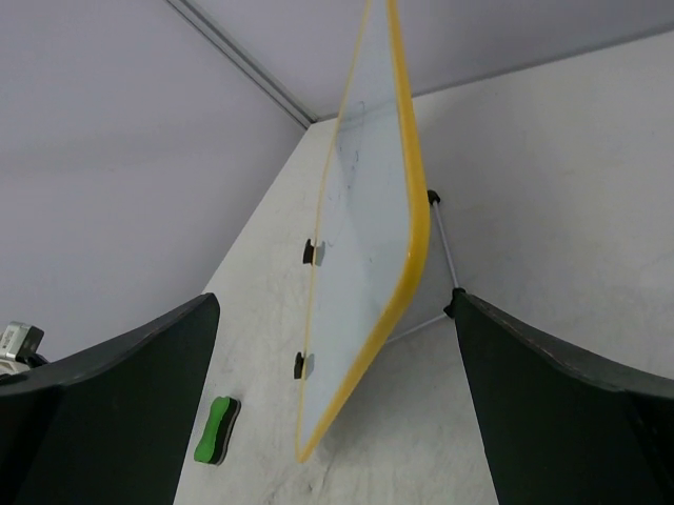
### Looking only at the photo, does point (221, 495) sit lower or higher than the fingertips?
Lower

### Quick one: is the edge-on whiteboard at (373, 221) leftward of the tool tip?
Nope

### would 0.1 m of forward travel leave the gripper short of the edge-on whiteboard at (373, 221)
Nope

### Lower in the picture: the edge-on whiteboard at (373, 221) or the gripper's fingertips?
The gripper's fingertips

